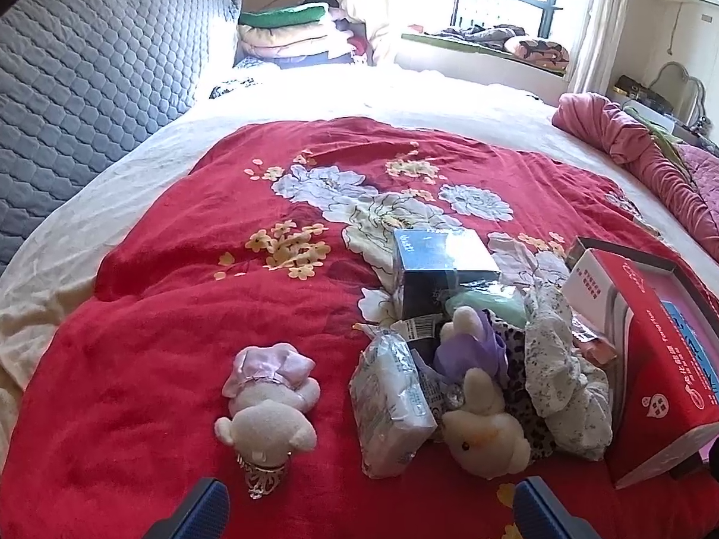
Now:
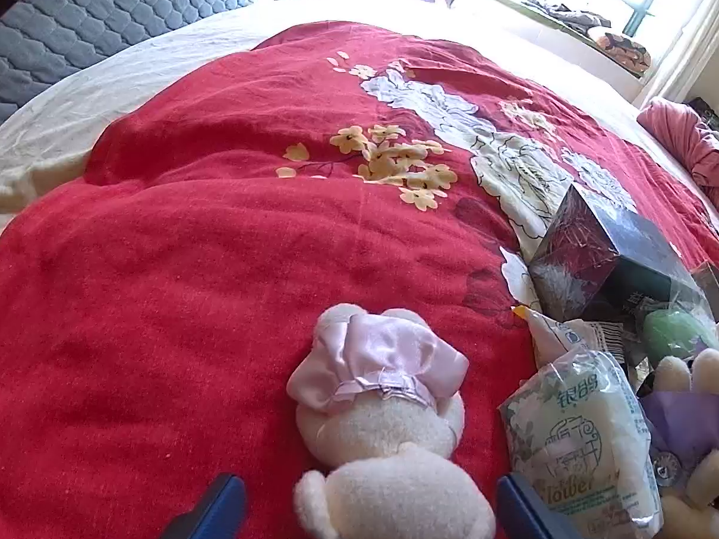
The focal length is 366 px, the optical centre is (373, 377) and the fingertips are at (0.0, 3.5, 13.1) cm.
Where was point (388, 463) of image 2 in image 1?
[254, 407]
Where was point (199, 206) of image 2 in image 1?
[170, 308]
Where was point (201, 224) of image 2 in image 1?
[172, 318]
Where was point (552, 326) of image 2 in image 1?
[373, 329]
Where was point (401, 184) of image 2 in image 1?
[292, 264]
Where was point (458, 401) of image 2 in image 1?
[313, 384]
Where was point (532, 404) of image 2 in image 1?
[355, 377]
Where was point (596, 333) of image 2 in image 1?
[408, 325]
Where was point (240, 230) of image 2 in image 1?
[193, 318]
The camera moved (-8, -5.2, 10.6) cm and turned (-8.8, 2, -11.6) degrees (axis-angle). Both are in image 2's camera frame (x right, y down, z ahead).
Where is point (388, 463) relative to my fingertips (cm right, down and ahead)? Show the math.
In image 1: (254, 407)
Lens distortion: small
Corrected for the turn = (254, 407) rotated by (8.8, -2, 11.6) degrees = (241, 325)
Disparity in x = 241 - 388 = -147 px
Pixels from centre = 241 - 373 = -132 px
Depth = (focal length · move right - pixels from centre · move ahead) / disparity = (366 · (-8) - (-132) · 10.6) / (-147) = (-2928 - (-1399.2)) / (-147) = -1528.8 / (-147) = 10.4 cm
Right of the camera = (x - centre x) · depth / focal length = (388 - 373) · 10.4 / 366 = 0.4 cm
Down from the camera = (y - centre y) · depth / focal length = (463 - 377) · 10.4 / 366 = 2.4 cm
Offset = (right, down, depth) - fingertips = (0.4, 2.4, 10.4) - (0.0, 3.5, 13.1) = (0.4, -1.1, -2.7) cm
Is that point where the fingertips would close? maybe
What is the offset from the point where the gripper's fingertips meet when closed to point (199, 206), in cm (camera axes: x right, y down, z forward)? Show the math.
In image 1: (170, 308)
Lens distortion: too large to triangulate
Depth by eye ≈ 14.8 cm
Right of the camera ≈ -8.4 cm
Down from the camera ≈ -8.3 cm
Offset = (right, down, depth) - fingertips = (-8.4, -8.3, 14.8) - (0.0, 3.5, 13.1) = (-8.4, -11.8, 1.7) cm
Is that point where the fingertips would close? no
